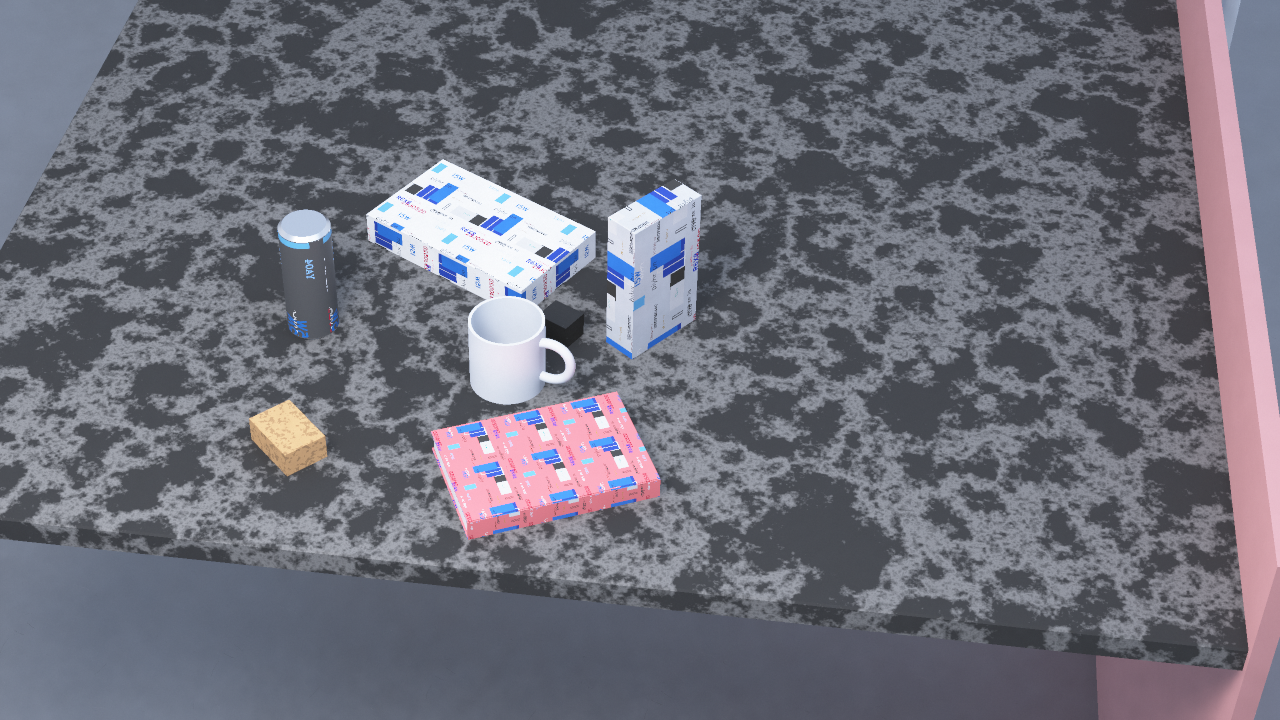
What's the distance to the surface at (777, 544) from the camera position? (Unit: feet)
Answer:
approximately 6.8 feet
The can seen at (308, 274) — depth? (Unit: feet)
Answer:
approximately 7.3 feet
Which sits closer to the camera, the mug seen at (511, 351) or the surface at (64, 566), in this frame?
Answer:
the mug seen at (511, 351)
Where along the depth axis is the box seen at (288, 437), counting from the camera? (Unit: feet)
Answer:
approximately 7.0 feet
Work out how far the surface at (20, 265) is from the camera's viewpoint. (Unit: feet)
Answer:
approximately 7.8 feet
